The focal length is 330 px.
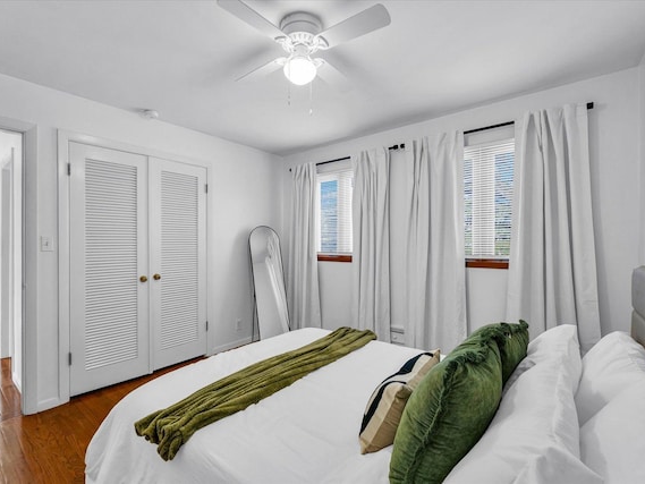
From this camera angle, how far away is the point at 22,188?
2.50m

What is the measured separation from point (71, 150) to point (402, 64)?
8.80 feet

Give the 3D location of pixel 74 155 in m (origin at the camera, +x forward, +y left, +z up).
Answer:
(2.68, 2.06, 0.71)

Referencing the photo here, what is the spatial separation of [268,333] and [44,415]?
212cm

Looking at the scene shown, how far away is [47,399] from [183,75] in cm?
271

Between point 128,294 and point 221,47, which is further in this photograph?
point 128,294

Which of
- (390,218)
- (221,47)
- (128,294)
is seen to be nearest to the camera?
(221,47)

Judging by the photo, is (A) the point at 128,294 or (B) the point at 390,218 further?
(B) the point at 390,218

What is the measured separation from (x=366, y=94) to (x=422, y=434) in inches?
101

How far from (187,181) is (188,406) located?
267 centimetres

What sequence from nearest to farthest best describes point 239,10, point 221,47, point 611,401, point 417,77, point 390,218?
point 611,401 < point 239,10 < point 221,47 < point 417,77 < point 390,218

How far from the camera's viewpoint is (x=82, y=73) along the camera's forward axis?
2323 mm

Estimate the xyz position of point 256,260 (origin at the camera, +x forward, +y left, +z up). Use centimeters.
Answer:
(419, 84, -23)

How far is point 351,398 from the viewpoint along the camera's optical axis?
61.4 inches

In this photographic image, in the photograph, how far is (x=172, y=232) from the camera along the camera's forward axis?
3.39 meters

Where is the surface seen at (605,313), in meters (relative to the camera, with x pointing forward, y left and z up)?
(2.52, -2.08, -0.52)

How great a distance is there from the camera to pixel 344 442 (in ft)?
4.06

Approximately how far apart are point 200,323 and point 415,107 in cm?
311

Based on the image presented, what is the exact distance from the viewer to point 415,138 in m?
3.41

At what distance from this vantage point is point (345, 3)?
5.62 ft

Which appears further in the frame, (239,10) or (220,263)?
(220,263)

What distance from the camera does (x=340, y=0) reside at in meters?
1.68

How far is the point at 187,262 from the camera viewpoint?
3529 mm
